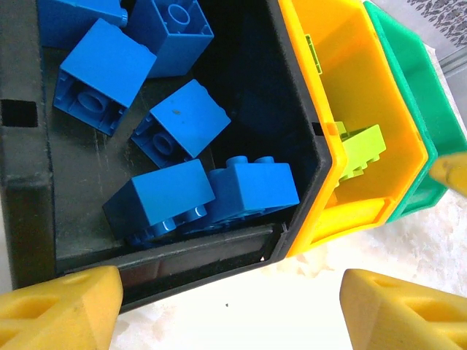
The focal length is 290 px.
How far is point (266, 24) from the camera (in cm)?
14.5
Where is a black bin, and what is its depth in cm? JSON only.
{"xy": [63, 168], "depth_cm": 13.7}
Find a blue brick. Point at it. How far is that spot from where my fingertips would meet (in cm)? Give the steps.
Where the fingertips would meet: pixel (231, 282), depth ≈ 9.4 cm
Blue brick: pixel (103, 74), depth ≈ 12.7 cm
Forward = object depth − fingertip depth = 12.7 − 9.4 = 3.3 cm
Right of the fingertips ≈ -5.7 cm
Down from the fingertips ≈ -8.0 cm
Straight-line distance = √(forward² + right² + down²) = √(3.3² + (-5.7)² + (-8.0)²) = 10.4 cm
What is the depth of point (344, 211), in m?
0.185
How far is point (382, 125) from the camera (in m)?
0.220
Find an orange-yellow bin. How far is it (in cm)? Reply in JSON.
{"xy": [355, 85], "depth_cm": 23.4}
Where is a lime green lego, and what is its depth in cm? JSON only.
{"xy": [363, 144], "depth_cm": 18.8}
